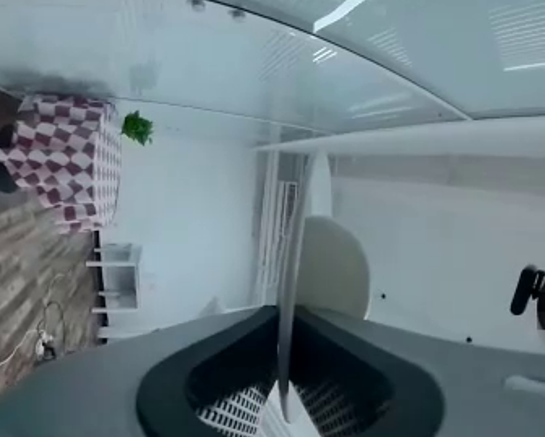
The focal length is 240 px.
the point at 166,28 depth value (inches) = 21
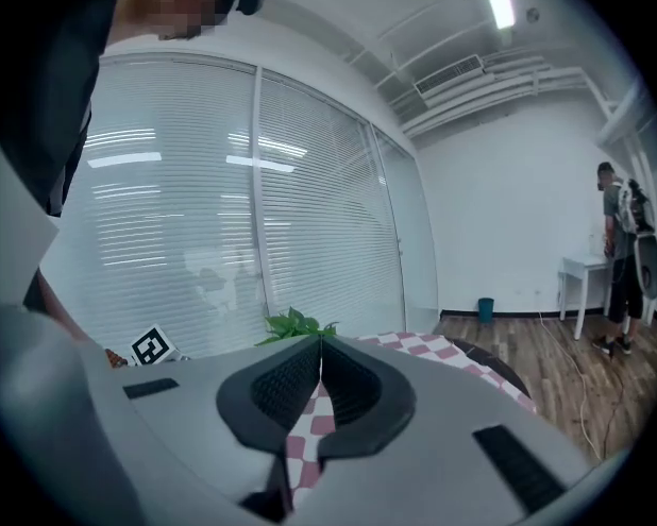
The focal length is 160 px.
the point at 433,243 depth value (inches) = 79
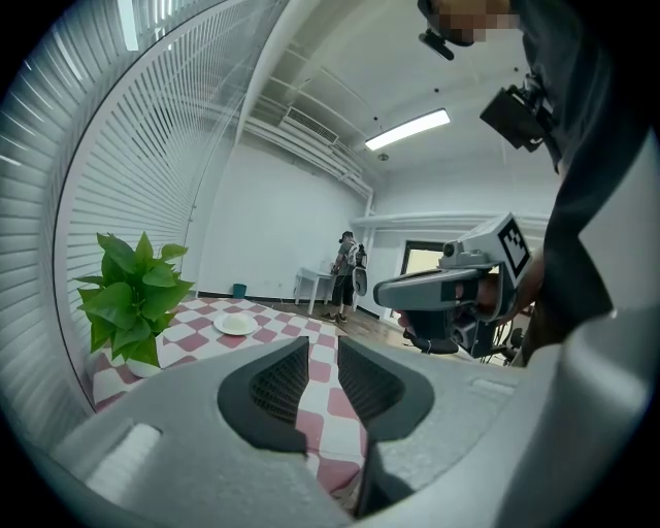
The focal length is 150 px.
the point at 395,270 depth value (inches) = 123
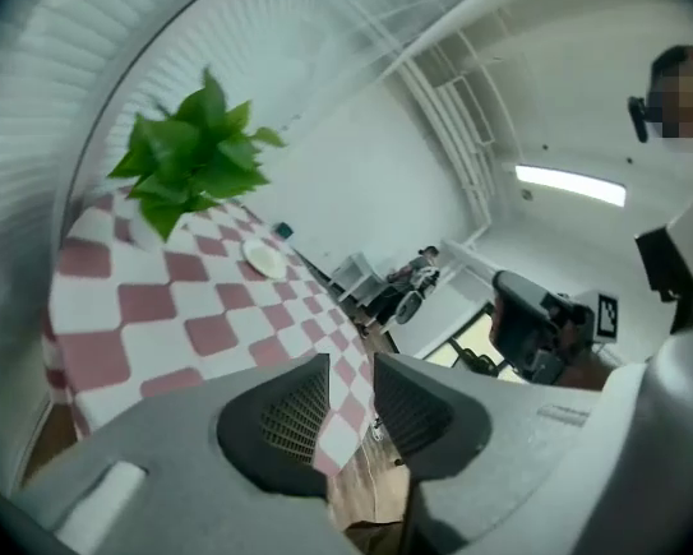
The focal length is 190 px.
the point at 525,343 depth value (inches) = 7
